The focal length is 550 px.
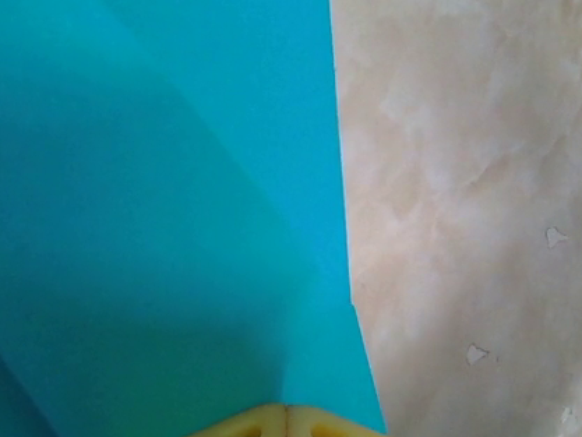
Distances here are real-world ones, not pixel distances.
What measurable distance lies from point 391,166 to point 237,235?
0.136 feet

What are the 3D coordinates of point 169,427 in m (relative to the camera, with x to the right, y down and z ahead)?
(-0.017, 0.030, 0.077)

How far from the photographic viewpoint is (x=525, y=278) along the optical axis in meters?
0.16

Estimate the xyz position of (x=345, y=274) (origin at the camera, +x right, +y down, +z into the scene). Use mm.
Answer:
(10, 10, 101)

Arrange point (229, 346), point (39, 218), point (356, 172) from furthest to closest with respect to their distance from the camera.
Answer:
point (356, 172) → point (229, 346) → point (39, 218)

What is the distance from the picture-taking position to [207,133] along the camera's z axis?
0.251ft

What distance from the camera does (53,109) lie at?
61 millimetres

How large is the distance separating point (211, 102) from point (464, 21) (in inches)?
2.84

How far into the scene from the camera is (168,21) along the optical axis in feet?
0.23

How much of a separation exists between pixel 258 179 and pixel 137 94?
0.02 meters

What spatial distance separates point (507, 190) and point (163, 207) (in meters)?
0.10

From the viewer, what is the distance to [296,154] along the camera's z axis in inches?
3.52

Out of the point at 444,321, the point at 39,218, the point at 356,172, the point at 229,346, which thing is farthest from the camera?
the point at 444,321

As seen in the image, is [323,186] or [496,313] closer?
[323,186]

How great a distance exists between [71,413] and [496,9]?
12.4 centimetres

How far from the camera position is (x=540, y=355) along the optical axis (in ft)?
0.57

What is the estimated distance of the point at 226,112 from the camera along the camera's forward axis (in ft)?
0.26

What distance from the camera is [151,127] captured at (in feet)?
0.23

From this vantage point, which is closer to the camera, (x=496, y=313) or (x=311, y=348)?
(x=311, y=348)

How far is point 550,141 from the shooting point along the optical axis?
0.16 m

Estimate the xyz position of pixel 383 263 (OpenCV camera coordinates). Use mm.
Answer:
(19, 9, 111)

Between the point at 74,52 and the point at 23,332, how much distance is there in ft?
0.11
